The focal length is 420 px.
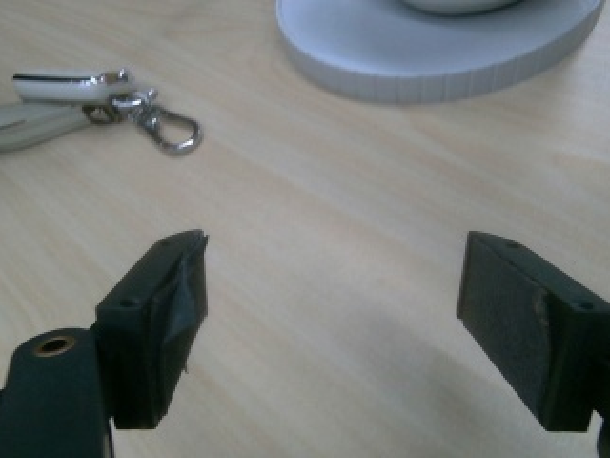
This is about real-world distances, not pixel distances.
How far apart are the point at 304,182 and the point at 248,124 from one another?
5.1cm

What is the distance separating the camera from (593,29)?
0.663 feet

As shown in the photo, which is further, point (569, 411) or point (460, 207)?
point (460, 207)

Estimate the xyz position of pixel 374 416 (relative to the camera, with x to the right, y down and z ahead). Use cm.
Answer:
(2.2, 6.0, 13.2)

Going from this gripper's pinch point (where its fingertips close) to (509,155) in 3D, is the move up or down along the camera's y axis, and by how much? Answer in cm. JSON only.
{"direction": "up", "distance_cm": 3.7}

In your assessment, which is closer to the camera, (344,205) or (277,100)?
(344,205)

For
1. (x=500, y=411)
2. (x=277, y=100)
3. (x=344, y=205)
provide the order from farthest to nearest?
1. (x=277, y=100)
2. (x=344, y=205)
3. (x=500, y=411)

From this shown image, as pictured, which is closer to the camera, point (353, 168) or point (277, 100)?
point (353, 168)

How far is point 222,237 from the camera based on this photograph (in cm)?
17.9

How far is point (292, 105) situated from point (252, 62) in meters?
0.049

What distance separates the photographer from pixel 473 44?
0.192m

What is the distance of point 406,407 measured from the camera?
0.131m

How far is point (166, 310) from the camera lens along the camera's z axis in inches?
2.97

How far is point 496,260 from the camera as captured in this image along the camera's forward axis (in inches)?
3.42

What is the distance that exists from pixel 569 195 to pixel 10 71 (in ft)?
1.154

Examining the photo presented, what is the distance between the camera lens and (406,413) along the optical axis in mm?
131

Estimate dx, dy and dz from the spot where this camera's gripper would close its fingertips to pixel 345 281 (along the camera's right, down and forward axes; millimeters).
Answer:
(9, 13, 45)

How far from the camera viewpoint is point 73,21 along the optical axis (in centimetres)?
30.9

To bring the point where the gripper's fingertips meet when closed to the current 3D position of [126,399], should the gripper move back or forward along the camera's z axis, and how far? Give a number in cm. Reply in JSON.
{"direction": "back", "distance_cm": 4.4}

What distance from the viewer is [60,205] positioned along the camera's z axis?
0.208 m

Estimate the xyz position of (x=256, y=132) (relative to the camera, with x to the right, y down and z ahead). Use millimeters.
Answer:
(-25, -49, 209)

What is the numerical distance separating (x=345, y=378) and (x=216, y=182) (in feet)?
0.354

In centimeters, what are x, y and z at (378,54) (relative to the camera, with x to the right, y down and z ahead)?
(3.5, -8.5, 20.1)

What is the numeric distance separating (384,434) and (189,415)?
66 millimetres

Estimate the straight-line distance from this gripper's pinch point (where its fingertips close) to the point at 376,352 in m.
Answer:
0.050

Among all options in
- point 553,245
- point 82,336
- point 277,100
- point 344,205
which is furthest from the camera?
point 277,100

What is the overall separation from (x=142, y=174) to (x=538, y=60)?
0.641 feet
